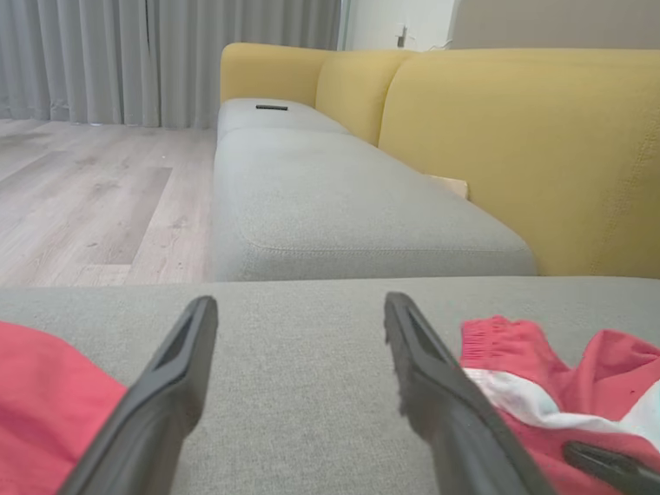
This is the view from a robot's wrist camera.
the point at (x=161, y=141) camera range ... 289cm
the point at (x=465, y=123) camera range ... 113cm
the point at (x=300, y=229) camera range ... 69cm
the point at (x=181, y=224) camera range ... 155cm
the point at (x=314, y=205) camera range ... 77cm
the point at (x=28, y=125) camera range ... 296cm
